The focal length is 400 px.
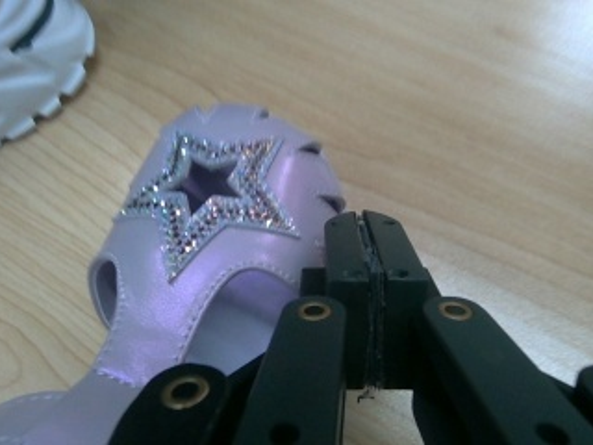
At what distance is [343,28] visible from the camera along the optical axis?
19.5 cm

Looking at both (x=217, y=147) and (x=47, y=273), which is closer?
(x=217, y=147)

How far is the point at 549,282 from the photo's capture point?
0.418ft

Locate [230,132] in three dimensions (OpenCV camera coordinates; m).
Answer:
(-0.019, -0.026, 0.117)

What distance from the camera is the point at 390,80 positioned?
0.18 metres

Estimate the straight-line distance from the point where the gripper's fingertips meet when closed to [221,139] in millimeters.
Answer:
48

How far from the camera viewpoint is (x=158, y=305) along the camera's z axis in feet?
0.29

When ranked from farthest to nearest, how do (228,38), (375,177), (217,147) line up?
1. (228,38)
2. (375,177)
3. (217,147)

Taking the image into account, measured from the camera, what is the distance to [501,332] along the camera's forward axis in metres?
0.06

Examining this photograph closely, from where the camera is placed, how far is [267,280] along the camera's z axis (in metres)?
0.09

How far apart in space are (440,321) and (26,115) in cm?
19.4

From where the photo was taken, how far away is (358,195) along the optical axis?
15.2 centimetres

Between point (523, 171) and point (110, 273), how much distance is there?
0.471ft

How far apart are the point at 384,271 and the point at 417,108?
0.11 meters

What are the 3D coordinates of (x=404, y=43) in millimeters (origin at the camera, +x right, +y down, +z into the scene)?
(51, -84, 185)

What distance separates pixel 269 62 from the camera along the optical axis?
0.19 meters

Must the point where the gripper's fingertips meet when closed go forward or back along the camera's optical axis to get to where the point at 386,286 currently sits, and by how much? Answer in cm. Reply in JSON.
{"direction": "back", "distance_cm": 3.7}

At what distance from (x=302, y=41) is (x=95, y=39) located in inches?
4.30

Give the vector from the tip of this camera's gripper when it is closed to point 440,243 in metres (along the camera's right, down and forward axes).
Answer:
(0.034, 0.001, 0.028)

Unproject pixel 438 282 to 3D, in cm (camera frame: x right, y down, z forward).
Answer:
(4.8, 2.0, 13.3)

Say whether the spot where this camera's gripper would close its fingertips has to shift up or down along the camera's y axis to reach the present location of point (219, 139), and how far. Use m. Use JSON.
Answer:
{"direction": "up", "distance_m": 0.029}

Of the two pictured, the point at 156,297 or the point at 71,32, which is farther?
the point at 71,32

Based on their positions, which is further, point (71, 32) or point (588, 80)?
point (71, 32)

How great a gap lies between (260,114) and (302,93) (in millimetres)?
58

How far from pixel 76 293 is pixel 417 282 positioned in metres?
0.13

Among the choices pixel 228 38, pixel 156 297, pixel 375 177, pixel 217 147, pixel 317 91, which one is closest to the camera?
pixel 156 297

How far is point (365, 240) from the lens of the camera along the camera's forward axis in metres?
0.09
